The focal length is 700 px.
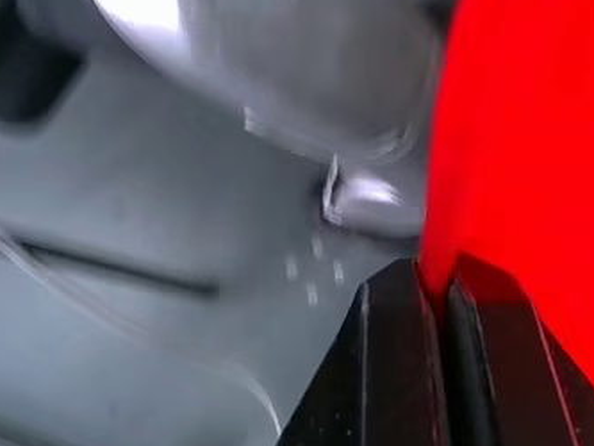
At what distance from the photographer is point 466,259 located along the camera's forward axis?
82 millimetres

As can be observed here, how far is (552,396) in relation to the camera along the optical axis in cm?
6.3

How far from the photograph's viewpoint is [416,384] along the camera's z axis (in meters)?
0.066

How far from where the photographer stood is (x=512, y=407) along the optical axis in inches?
2.46

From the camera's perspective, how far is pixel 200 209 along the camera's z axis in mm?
849

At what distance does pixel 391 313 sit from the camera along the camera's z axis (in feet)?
0.247

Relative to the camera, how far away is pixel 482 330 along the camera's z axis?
0.070 meters

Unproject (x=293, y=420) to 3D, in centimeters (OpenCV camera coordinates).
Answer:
(0.0, 1.9, 6.7)

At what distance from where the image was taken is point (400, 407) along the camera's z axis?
6.4cm

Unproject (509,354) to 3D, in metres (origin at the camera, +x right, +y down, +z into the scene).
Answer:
(0.021, 0.013, 0.068)

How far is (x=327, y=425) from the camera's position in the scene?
0.211ft
